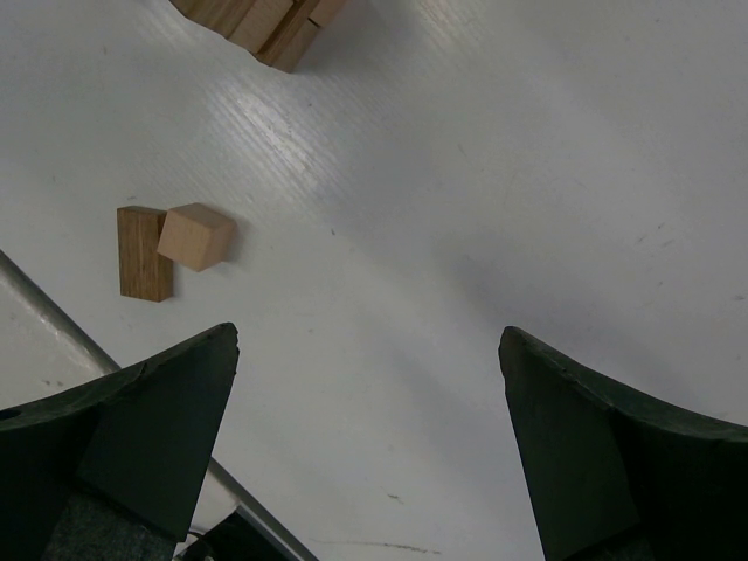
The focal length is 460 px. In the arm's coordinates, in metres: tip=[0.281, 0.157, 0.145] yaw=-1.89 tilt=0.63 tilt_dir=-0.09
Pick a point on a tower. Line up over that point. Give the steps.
Tower: pixel (263, 21)
Going straight down, the gripper lands at: (414, 250)
Error right in the image ≈ -0.061 m
Error up in the image ≈ 0.114 m
Image right, in the arm's axes = (cos(yaw), sin(yaw)) = (cos(-1.89), sin(-1.89)) = (-0.314, -0.949)
Image up, in the arm's axes = (-sin(yaw), cos(yaw)) = (0.949, -0.314)
Move = error right × image right + error up × image up = -0.061 × (-0.314, -0.949) + 0.114 × (0.949, -0.314) = (0.127, 0.022) m
New position = tip + move = (0.281, 0.157) + (0.127, 0.022) = (0.408, 0.179) m
Length of the move = √(0.127² + 0.022²) = 0.129 m
Already lined up (within 0.02 m)? 0.129 ≥ 0.02, so no
